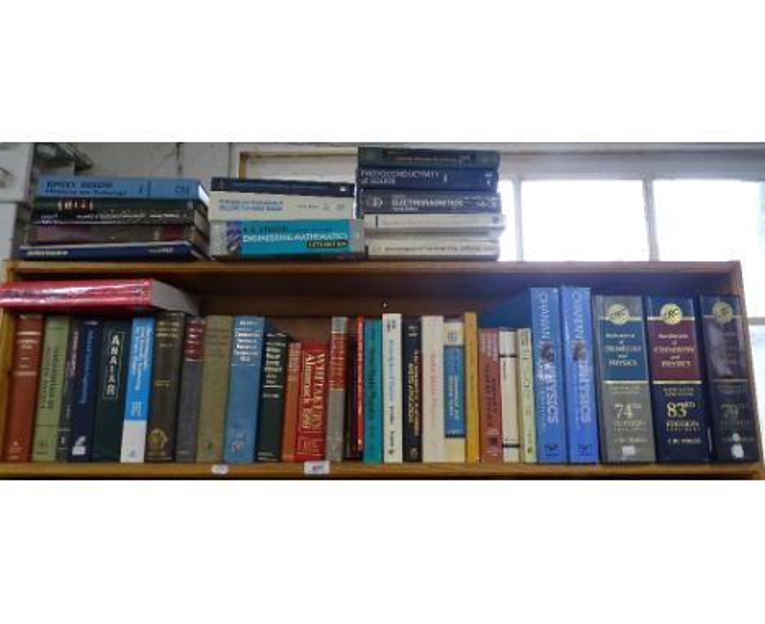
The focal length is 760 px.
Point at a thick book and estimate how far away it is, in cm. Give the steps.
Pixel: (579, 376)
Opposite edges: (574, 288), (584, 463)
Size in pixels = √((584 - 574)² + (463 - 288)²) = 175 px
Real size ≈ 26.7 cm
Depth = focal length × real size / size in pixels = 760 × 26.7 / 175 = 116.0 cm
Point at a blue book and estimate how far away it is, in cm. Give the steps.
Pixel: (543, 363)
Opposite edges: (527, 289), (559, 463)
Size in pixels = √((559 - 527)² + (463 - 289)²) = 177 px
Real size ≈ 27.1 cm
Depth = focal length × real size / size in pixels = 760 × 27.1 / 177 = 116.4 cm
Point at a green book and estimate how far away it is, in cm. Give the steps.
Pixel: (214, 389)
Opposite edges: (208, 463), (221, 316)
Size in pixels = √((221 - 208)² + (463 - 316)²) = 148 px
Real size ≈ 22.9 cm
Depth = focal length × real size / size in pixels = 760 × 22.9 / 148 = 117.6 cm
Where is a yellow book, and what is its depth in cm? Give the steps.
Pixel: (471, 389)
Opposite edges: (469, 312), (473, 461)
Size in pixels = √((473 - 469)² + (461 - 312)²) = 149 px
Real size ≈ 22.8 cm
Depth = focal length × real size / size in pixels = 760 × 22.8 / 149 = 116.3 cm
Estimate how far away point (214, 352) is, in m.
1.20
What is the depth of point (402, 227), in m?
1.22
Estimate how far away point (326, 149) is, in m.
1.61
